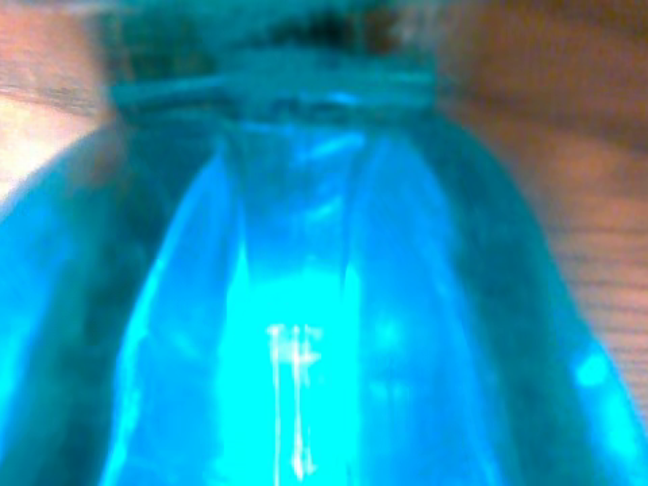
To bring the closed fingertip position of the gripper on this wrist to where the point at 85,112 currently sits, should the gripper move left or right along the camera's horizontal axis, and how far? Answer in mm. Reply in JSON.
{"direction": "left", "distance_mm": 28}

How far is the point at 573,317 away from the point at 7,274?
0.111m

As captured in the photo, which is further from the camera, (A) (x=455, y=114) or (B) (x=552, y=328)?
(B) (x=552, y=328)

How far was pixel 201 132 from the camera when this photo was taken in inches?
2.63

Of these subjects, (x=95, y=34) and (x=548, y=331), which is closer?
(x=95, y=34)

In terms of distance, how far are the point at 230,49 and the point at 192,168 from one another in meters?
0.019

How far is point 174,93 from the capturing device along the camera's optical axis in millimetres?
64

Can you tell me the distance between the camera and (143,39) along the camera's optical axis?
0.060 meters

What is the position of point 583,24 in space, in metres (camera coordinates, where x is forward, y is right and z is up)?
(0.068, 0.038, 0.032)

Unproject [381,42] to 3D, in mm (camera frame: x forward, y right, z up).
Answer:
(63, 8, 29)

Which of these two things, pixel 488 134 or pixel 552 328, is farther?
pixel 552 328

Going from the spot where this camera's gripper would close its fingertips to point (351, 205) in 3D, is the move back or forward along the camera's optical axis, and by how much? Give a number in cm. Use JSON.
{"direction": "back", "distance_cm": 2.0}

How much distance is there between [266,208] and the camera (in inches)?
2.85

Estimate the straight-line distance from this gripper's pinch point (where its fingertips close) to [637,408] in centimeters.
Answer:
8.9

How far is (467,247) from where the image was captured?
0.082 metres

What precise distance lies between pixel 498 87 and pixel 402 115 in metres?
0.015

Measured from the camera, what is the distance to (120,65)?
61 mm

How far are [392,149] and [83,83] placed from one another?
48mm

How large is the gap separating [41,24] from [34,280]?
0.042 metres

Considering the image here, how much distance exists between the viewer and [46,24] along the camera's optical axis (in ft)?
0.188

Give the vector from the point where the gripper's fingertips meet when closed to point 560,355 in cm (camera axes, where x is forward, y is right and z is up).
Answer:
(0.6, 6.0, 1.0)

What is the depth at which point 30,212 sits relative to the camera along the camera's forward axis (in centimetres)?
6.9

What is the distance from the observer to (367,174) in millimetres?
73

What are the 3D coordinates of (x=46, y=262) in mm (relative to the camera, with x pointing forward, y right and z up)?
(71, -48, -3)

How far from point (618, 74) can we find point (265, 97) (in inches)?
2.18
